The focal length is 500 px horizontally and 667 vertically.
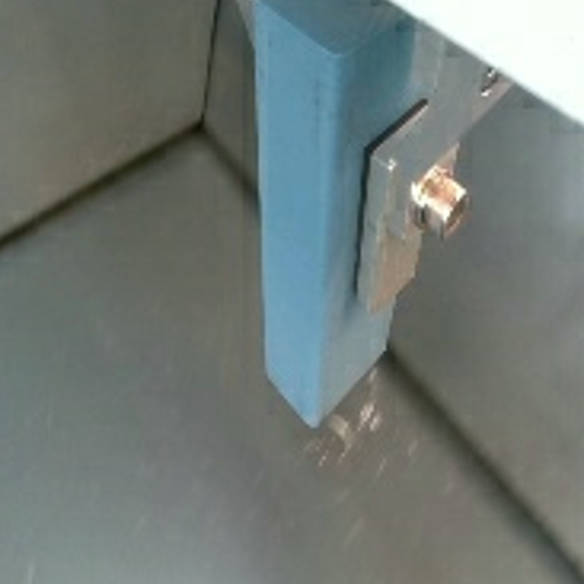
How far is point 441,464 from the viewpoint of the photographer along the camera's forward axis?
233 millimetres

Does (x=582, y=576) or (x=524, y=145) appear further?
(x=524, y=145)

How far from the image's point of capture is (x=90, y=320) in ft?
0.845

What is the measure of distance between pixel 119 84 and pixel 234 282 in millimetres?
114

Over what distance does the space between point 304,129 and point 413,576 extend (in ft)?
0.513

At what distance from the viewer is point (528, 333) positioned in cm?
22.1

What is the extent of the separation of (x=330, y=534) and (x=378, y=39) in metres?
0.158

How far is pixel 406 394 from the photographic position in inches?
9.85

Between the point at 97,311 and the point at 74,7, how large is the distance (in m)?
0.128

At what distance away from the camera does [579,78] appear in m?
0.065

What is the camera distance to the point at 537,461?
21.4 cm

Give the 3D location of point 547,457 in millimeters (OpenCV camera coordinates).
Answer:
(113, 55, 212)

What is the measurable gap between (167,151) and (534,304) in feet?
0.741

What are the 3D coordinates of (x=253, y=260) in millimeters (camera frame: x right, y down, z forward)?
(-21, -13, 286)

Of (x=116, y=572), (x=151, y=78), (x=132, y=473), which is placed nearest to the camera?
(x=116, y=572)

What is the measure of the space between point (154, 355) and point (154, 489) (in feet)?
0.176

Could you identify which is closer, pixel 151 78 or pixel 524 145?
pixel 524 145

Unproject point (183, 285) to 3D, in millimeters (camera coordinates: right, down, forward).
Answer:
(-58, -2, 274)

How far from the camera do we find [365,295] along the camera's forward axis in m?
0.147

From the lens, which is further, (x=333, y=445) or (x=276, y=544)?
(x=333, y=445)

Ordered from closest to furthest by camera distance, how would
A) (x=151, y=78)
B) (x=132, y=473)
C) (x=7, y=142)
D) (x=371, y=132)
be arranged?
1. (x=371, y=132)
2. (x=132, y=473)
3. (x=7, y=142)
4. (x=151, y=78)

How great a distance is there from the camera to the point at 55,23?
28.1cm

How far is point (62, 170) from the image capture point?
0.944 feet
